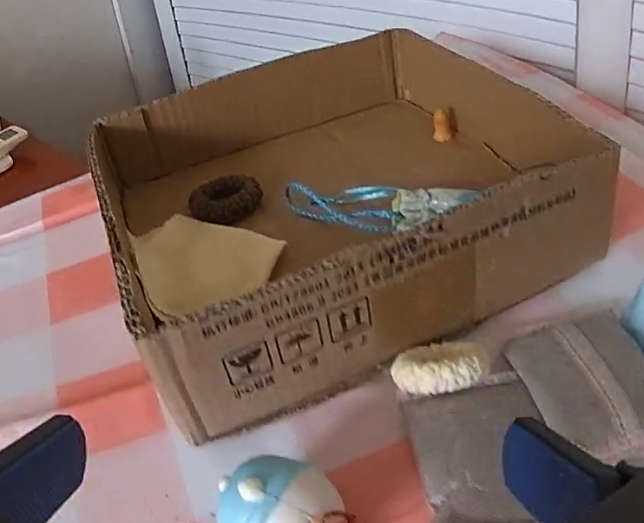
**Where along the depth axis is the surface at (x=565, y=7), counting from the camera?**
53.4 centimetres.

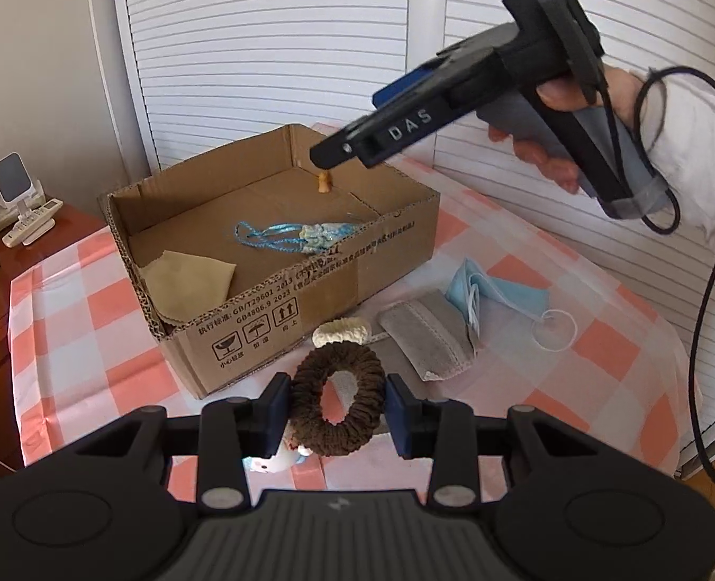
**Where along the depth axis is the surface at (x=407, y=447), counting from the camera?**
9.7 centimetres.

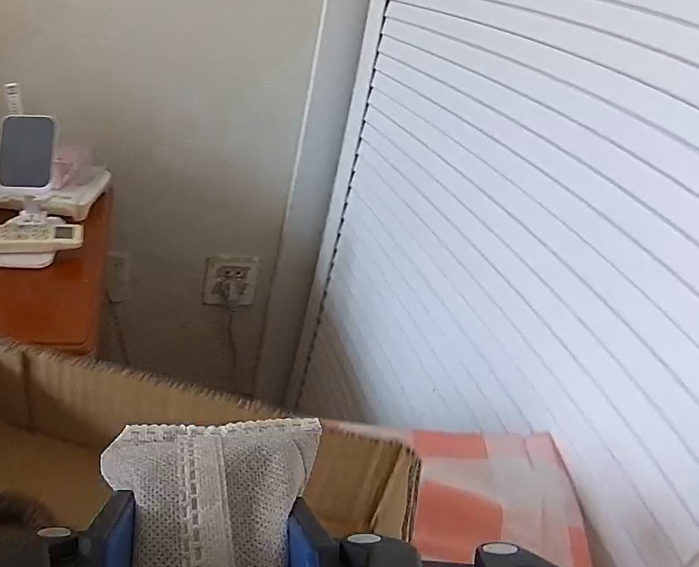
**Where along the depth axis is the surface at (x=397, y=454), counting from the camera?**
29.5 centimetres.

